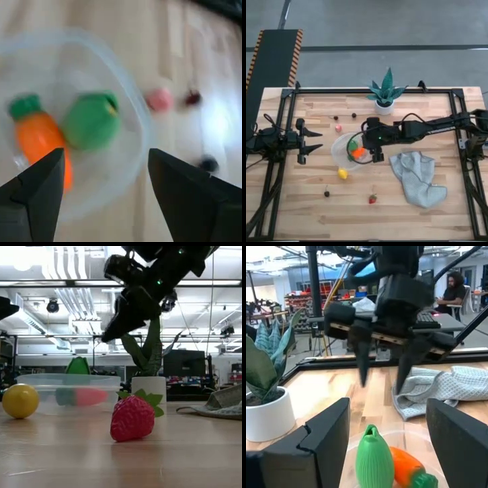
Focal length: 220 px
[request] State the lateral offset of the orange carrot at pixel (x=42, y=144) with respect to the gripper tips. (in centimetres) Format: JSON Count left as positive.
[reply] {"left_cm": 5.4}
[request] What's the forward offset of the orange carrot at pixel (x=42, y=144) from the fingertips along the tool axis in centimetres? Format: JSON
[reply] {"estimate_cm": 7.7}
